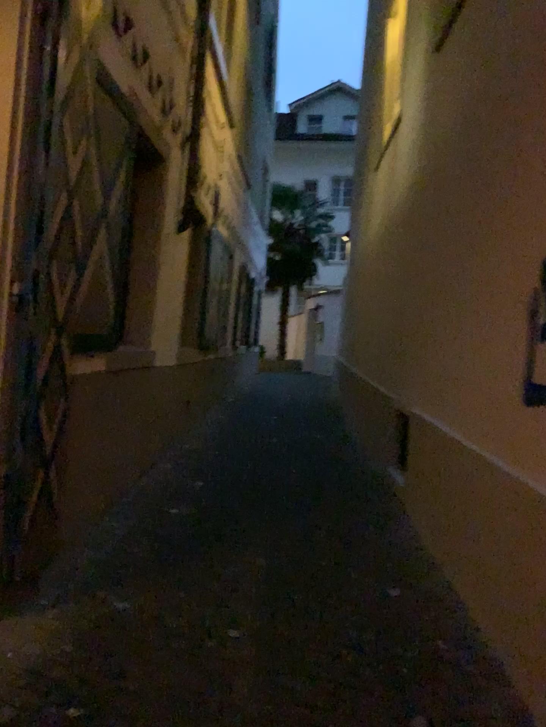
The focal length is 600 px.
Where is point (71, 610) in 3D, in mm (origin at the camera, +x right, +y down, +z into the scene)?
(-897, 1141, 2691)

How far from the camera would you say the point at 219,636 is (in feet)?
8.50

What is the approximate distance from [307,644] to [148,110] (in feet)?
11.4

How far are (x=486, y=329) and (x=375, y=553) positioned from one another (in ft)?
4.84

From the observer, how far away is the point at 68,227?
103 inches

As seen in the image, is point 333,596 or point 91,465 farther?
point 91,465

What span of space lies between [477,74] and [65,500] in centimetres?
330

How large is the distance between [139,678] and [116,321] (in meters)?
2.20

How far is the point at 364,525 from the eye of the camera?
406cm

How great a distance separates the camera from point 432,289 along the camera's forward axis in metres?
4.23

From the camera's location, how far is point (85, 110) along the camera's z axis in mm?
2699

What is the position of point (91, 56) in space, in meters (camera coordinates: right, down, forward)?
(-0.82, -1.35, 2.72)

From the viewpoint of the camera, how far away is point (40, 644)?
2.40 metres

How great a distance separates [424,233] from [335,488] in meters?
2.16

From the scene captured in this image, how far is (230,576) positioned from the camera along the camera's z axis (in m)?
3.21

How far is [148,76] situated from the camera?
406cm

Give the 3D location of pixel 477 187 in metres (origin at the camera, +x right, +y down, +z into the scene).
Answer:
(1.14, -0.93, 3.33)

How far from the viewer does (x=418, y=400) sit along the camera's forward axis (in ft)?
14.5

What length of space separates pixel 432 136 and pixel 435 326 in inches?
60.8

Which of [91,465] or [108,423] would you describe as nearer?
[91,465]

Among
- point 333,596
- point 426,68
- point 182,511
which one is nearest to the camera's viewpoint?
point 333,596

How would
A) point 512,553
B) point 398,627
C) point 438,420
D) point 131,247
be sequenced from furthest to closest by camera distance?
1. point 131,247
2. point 438,420
3. point 398,627
4. point 512,553

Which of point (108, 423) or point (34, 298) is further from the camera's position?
point (108, 423)
